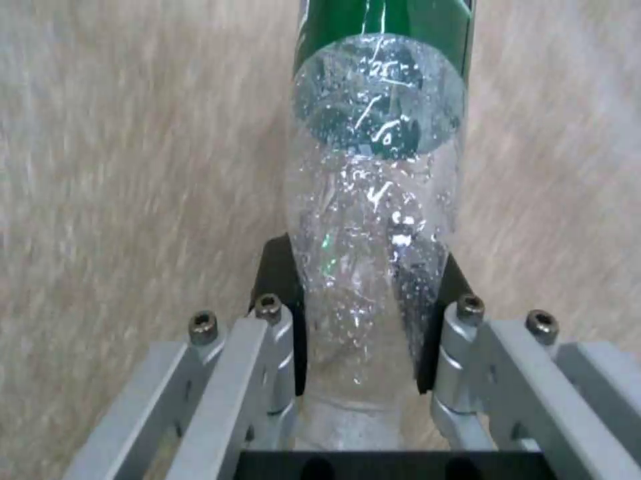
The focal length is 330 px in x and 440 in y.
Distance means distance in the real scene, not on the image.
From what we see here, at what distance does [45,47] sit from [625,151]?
1.303 ft

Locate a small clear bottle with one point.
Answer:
(374,220)

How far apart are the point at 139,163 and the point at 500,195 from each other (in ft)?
0.67

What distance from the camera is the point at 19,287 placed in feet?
0.37

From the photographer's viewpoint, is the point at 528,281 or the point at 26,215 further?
the point at 528,281

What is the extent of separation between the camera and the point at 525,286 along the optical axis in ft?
0.64

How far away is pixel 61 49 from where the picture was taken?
13.8 cm

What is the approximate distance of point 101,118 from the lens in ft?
0.45

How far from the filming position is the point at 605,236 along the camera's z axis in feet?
0.77

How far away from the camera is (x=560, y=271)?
8.19 inches

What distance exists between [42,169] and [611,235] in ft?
1.12

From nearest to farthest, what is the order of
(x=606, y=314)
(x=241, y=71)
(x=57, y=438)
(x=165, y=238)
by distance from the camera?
(x=57, y=438), (x=165, y=238), (x=241, y=71), (x=606, y=314)

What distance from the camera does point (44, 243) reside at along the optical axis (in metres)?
0.12

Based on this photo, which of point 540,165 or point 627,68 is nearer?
point 540,165

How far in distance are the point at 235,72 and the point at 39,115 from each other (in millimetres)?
82

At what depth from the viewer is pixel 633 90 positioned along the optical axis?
0.993 feet

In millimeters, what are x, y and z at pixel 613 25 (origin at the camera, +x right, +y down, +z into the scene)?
(294, -162, 322)

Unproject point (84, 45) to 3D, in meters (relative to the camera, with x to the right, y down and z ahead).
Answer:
(-0.103, -0.065, 0.142)
